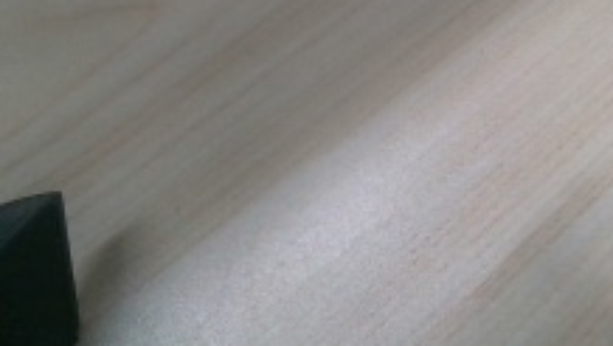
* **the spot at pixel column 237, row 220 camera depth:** 6 inches.
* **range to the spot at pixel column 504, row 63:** 7 inches.
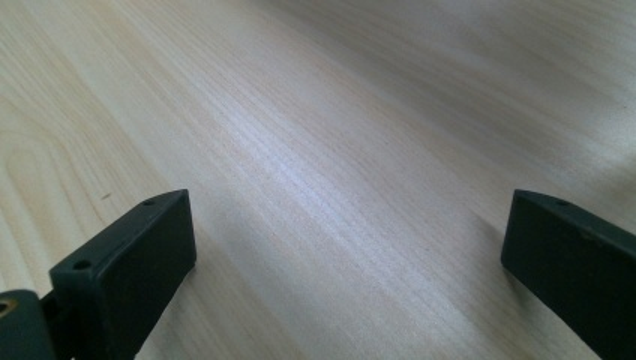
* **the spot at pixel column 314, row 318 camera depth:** 4 inches.
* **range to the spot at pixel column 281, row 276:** 4 inches.
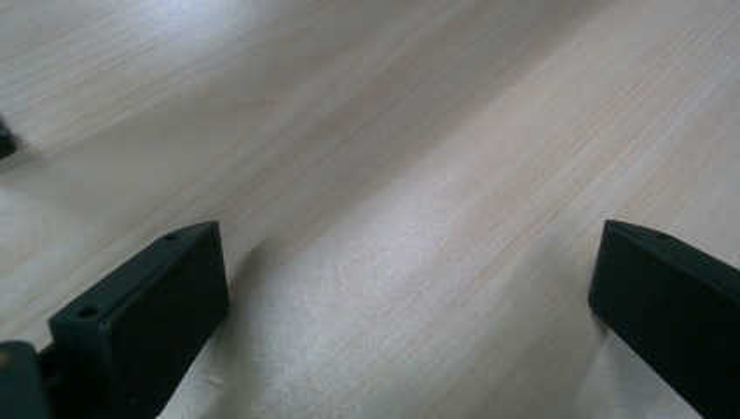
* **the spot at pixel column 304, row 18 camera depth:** 7 inches.
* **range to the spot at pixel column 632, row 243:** 3 inches.
